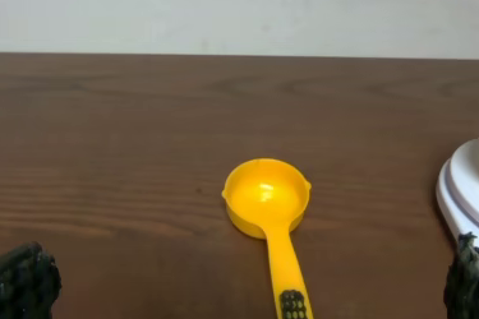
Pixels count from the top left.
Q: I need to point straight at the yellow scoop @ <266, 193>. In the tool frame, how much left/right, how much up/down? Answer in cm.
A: 1 cm to the right and 13 cm down
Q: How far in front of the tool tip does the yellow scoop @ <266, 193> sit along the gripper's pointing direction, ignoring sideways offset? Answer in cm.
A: 22 cm
